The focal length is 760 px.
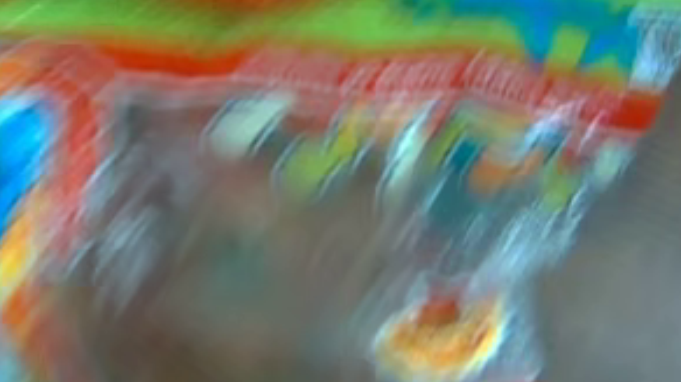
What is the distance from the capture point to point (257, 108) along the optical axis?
143 mm

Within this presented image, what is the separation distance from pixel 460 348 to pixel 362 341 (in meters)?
0.020

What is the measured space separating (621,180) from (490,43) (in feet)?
0.139

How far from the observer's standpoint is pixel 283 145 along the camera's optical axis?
0.478 ft

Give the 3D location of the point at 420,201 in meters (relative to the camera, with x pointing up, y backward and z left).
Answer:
(-0.002, -0.153, -0.015)

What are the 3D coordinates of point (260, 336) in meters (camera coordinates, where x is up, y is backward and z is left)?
(-0.030, -0.157, 0.017)

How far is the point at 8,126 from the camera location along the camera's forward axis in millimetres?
137

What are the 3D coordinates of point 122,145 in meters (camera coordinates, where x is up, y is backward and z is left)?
(0.009, -0.141, 0.042)

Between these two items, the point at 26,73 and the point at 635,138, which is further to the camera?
the point at 635,138

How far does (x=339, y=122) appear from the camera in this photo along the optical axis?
0.476 ft

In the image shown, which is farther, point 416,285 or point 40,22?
point 416,285

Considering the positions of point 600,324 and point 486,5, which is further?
point 600,324

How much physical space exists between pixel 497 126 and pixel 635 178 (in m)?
0.033

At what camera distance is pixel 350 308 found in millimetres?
158

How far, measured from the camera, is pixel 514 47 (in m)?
0.143

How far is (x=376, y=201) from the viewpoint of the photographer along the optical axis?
0.152 m

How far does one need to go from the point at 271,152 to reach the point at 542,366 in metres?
0.074

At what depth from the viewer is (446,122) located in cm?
14.7

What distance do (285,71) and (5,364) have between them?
82mm

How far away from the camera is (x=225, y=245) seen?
15.1 centimetres

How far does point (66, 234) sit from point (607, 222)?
0.358 ft
